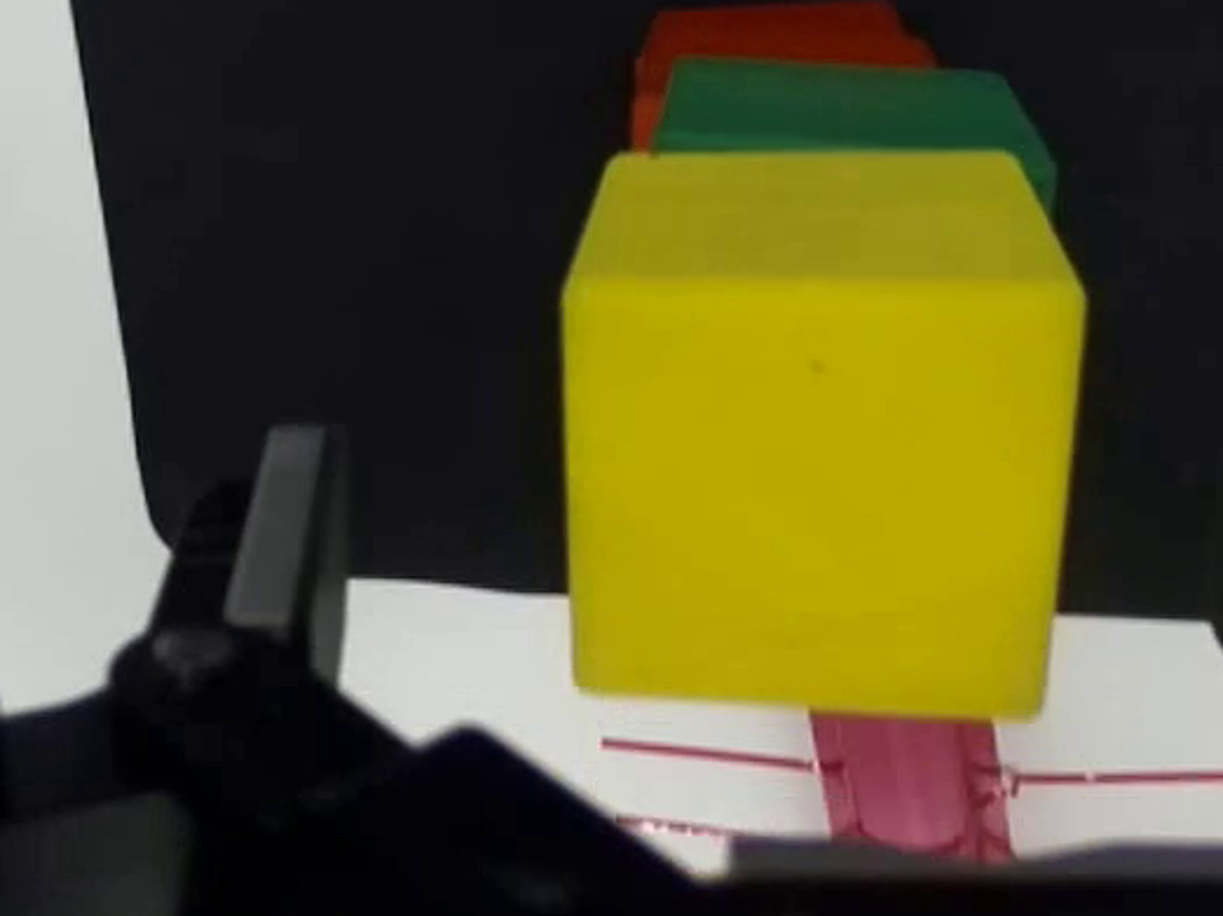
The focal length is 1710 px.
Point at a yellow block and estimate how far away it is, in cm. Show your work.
Location: (823, 308)
Opposite edges: (565, 427), (1071, 437)
Size in the image = sqrt((1071 - 565)^2 + (437 - 427)^2) = 506 px
Real size: about 5.0 cm
Distance from the camera = focal length * real size / size in the image = 1710 * 5.0 / 506 = 16.9 cm
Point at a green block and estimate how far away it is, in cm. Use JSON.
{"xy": [750, 101], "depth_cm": 25.0}
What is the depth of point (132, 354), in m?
0.431
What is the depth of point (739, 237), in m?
0.180
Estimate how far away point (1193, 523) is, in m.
0.398
